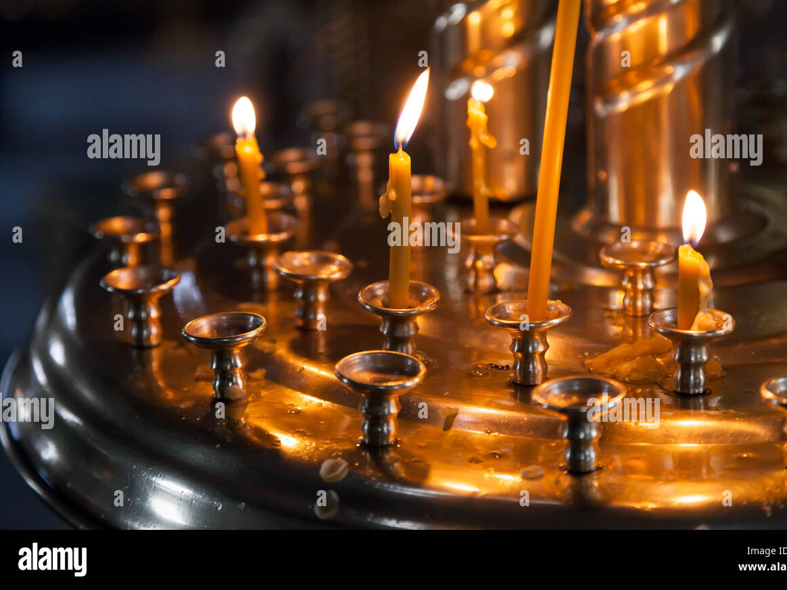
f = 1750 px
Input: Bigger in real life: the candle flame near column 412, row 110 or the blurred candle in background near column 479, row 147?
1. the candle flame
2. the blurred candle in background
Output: 2
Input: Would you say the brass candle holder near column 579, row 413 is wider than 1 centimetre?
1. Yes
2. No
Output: 1
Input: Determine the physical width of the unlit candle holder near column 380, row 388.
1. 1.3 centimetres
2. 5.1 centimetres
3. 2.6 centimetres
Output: 3
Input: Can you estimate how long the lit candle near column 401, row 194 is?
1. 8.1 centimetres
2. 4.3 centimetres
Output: 1
